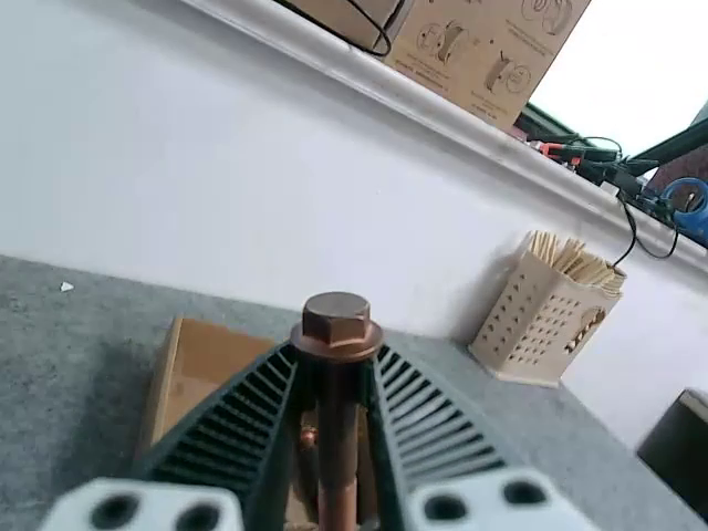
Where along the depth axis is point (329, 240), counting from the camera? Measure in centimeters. Around 53.7 cm.
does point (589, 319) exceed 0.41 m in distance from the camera yes
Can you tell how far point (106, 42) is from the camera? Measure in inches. It's 14.5 in away.
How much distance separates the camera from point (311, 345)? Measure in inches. 4.5 in.
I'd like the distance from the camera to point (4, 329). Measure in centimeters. 34.1 cm.
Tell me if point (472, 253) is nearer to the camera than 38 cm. no
